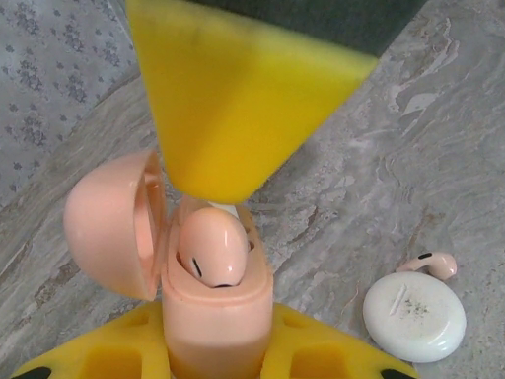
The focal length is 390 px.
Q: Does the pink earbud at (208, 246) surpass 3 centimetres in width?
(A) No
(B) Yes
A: (A) No
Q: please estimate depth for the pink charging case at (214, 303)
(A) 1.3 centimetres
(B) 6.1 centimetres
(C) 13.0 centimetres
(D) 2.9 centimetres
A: (B) 6.1 centimetres
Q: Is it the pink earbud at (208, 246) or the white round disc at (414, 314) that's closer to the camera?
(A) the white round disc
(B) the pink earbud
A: (B) the pink earbud
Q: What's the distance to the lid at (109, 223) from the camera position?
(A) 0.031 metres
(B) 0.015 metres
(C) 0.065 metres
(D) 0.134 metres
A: (C) 0.065 metres
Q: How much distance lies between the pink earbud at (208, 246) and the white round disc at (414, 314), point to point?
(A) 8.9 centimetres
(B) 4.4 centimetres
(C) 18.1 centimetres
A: (C) 18.1 centimetres
